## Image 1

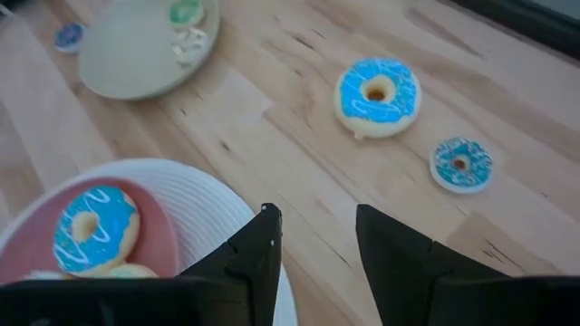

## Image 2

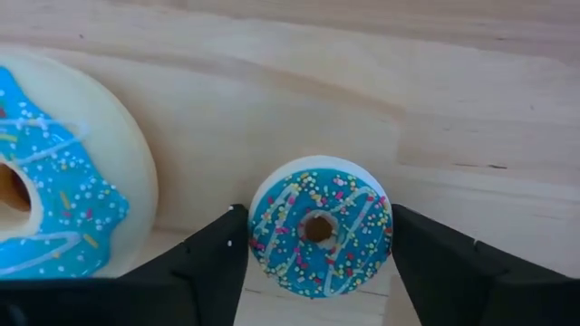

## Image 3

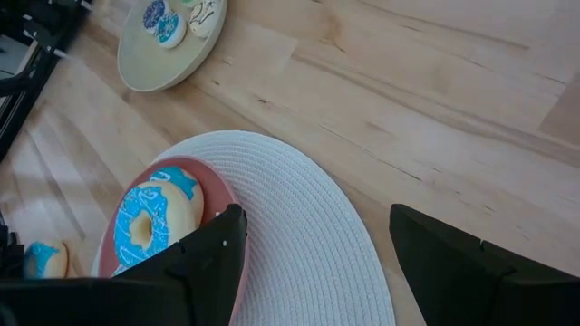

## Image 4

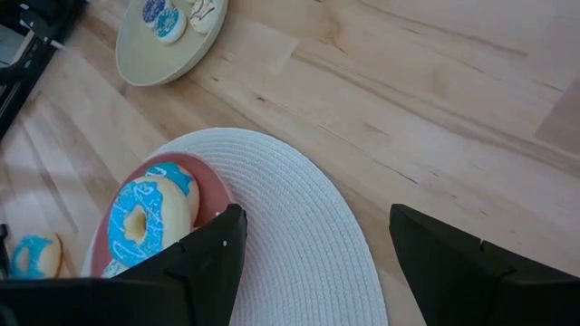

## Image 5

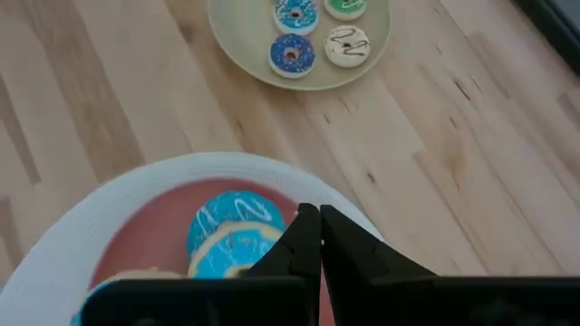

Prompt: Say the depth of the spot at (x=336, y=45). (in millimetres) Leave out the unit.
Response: 313

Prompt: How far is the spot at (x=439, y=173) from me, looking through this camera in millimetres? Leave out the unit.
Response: 309

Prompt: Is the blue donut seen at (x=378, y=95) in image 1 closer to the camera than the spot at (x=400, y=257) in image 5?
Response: Nope

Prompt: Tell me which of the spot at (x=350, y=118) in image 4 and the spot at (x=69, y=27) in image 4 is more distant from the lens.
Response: spot at (x=69, y=27) in image 4

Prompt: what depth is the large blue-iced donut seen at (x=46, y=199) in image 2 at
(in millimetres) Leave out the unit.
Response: 79

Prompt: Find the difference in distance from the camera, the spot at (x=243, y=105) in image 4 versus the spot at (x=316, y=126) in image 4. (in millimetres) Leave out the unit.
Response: 47

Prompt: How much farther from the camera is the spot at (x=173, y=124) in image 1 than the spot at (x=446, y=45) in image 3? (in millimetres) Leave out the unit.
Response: 114

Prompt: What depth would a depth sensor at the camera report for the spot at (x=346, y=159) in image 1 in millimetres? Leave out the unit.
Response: 286

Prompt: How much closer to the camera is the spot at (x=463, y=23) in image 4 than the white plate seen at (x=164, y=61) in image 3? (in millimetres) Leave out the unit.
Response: 167

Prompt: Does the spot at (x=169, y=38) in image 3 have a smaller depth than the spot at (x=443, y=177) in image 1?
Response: Nope

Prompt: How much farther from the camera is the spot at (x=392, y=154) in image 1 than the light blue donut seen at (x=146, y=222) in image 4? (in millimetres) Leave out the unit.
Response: 42

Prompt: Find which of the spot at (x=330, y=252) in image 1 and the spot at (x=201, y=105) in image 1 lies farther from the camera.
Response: spot at (x=201, y=105) in image 1

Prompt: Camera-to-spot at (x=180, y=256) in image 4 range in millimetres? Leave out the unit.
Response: 67

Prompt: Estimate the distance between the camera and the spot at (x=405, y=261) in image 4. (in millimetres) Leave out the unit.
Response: 95

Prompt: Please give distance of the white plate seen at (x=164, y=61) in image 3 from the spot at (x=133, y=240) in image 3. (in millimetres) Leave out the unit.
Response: 255

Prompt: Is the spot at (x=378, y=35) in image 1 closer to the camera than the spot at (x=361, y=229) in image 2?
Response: Nope

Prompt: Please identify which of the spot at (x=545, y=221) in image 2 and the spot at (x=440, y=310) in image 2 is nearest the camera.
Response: spot at (x=440, y=310) in image 2

